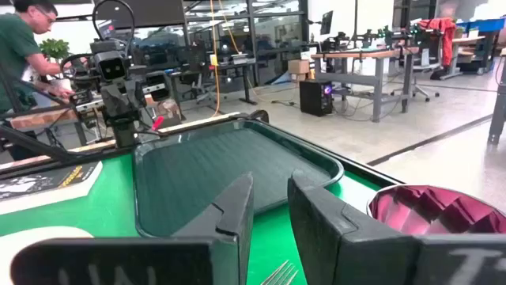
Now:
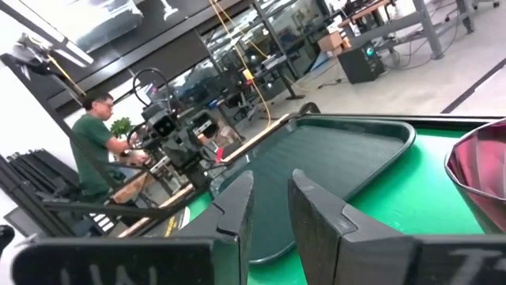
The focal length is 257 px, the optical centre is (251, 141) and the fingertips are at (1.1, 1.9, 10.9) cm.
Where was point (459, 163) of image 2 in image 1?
[376, 208]
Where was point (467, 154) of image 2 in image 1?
[385, 203]
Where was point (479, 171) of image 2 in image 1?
[386, 220]
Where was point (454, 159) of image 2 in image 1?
[375, 202]
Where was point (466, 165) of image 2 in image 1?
[381, 211]
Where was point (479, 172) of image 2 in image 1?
[386, 221]
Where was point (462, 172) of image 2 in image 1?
[376, 215]
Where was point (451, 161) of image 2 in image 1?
[372, 203]
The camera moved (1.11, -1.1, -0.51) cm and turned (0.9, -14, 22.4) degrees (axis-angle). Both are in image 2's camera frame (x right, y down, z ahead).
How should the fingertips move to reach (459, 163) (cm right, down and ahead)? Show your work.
Match in image 1: (376, 208)
Lens distortion: small, but the parallax is too slight for a reliable depth
Depth by eye: about 17.3 cm
Right of the camera: about 14.2 cm
Down from the camera: about 1.5 cm
From the fingertips = (right, down, depth) - fingertips = (14.2, 1.5, 17.3) - (1.1, 1.9, 10.9) = (13.1, -0.4, 6.4) cm
Between the fingers? no
